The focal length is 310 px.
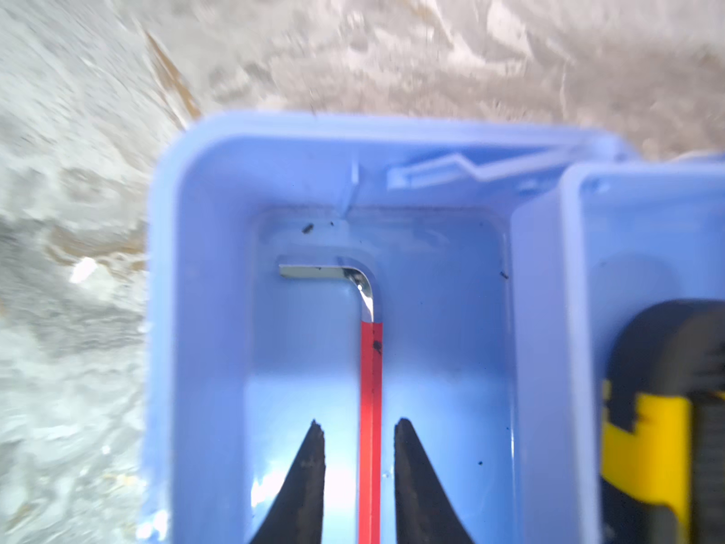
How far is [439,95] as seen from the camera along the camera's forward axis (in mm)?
168

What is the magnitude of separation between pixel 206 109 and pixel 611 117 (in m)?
0.229

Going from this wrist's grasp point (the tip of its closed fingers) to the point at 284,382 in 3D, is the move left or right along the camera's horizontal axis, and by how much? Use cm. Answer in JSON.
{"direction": "left", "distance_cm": 3.4}

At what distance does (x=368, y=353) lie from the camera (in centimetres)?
15.2

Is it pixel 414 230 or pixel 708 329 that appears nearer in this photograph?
pixel 708 329

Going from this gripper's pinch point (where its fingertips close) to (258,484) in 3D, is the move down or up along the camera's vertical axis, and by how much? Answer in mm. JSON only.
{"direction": "down", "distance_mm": 45}

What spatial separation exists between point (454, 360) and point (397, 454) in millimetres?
85

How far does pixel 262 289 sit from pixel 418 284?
0.258ft

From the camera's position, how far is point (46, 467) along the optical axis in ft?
0.442

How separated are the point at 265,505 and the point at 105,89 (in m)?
0.204

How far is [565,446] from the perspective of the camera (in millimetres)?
67

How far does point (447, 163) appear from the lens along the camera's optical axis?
0.090m

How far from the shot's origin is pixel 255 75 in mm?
154

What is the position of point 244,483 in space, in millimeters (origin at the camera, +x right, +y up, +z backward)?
(-55, -92, -140)

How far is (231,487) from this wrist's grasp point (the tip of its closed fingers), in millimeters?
66

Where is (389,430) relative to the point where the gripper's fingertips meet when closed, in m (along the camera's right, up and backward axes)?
(0.018, -0.026, -0.060)

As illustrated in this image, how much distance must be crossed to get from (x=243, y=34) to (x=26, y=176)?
12.2cm

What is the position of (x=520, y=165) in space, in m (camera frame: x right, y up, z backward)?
(0.042, 0.027, -0.083)

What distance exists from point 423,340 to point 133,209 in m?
0.156

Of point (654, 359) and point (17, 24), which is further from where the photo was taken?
point (17, 24)

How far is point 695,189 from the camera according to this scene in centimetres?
8.0

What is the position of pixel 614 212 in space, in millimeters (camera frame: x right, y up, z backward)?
(72, 16, -89)

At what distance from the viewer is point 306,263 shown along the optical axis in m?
0.151

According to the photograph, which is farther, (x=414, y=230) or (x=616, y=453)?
(x=414, y=230)

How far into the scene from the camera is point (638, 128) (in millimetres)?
186
